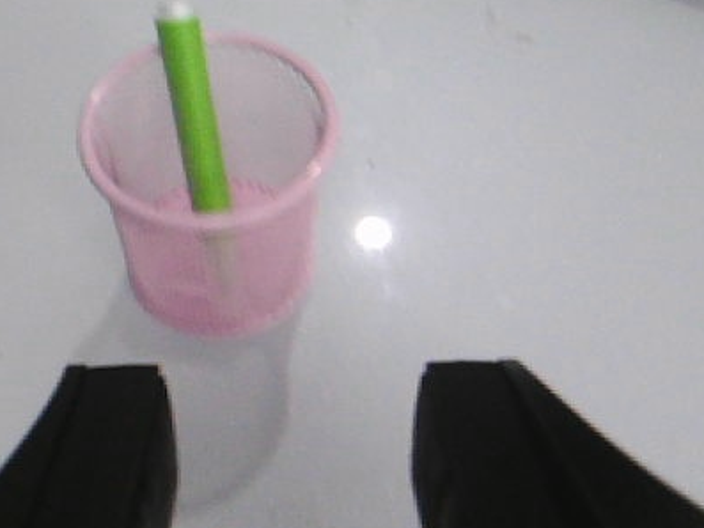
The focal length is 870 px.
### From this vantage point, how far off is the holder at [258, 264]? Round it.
The holder at [258, 264] is at a depth of 32 cm.

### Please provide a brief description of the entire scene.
A pink mesh cup stands on a glossy, pale surface with a green, pen-like object leaning in it. Two black gripper fingers extend into view from the bottom edge, and a bright spot of light is reflected on the surface to the right of the cup.

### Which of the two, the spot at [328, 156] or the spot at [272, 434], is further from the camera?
Of the spot at [328, 156] and the spot at [272, 434], the more remote from the camera is the spot at [272, 434].

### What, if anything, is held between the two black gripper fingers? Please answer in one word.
Nothing

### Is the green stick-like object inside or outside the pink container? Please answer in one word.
Inside

